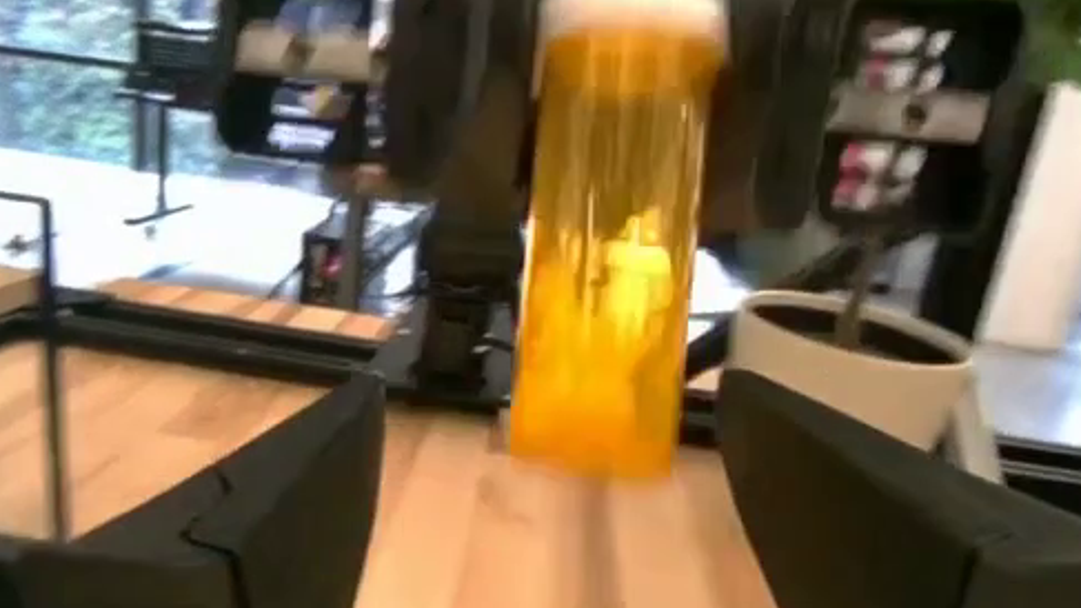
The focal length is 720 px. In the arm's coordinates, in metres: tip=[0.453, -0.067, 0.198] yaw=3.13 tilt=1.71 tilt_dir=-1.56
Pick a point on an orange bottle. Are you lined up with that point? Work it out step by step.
Orange bottle: at (620, 238)
Going straight down, the gripper lands: below the image
Error right in the image ~ 0.004 m
Error up in the image ~ -0.012 m (as if seen from straight overhead; perspective puts the point's pixel above the landing spot)
Image right, in the arm's axes = (cos(yaw), sin(yaw)) = (cos(3.13), sin(3.13)) = (-1.000, 0.012)
Image up, in the arm's axes = (-sin(yaw), cos(yaw)) = (-0.012, -1.000)
Move = error right * image right + error up * image up = 0.004 * (-1.000, 0.012) + (-0.012) * (-0.012, -1.000) = (-0.004, 0.012) m
Goal = tip + move = (0.453, -0.067) + (-0.004, 0.012) = (0.449, -0.055) m
Distance to move = sqrt((-0.004)**2 + 0.012**2) = 0.013 m
Lined up (within 0.02 m)? 0.013 < 0.02, so yes
